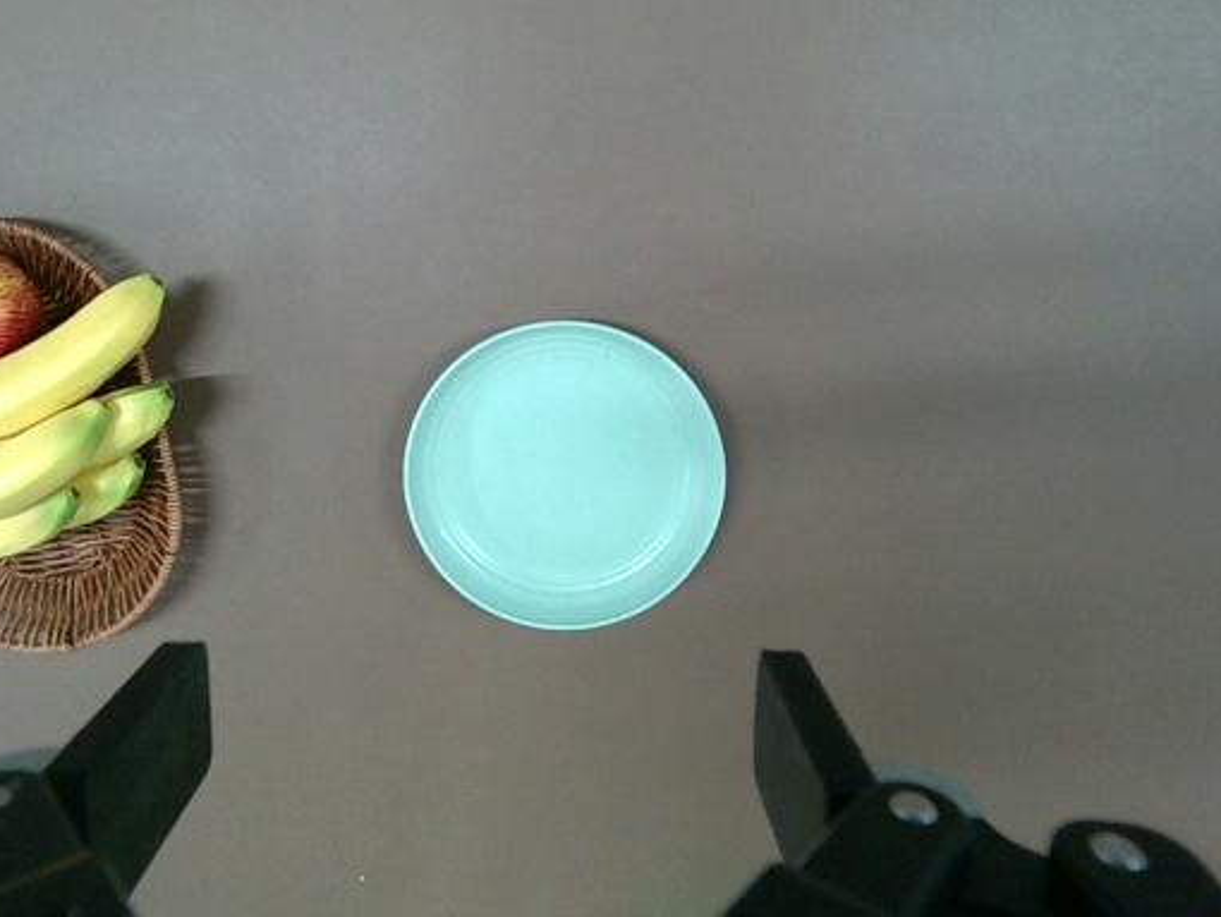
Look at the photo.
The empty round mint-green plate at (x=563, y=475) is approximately 0.201 meters in width.
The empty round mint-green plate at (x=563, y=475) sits 0.594 meters from the camera.
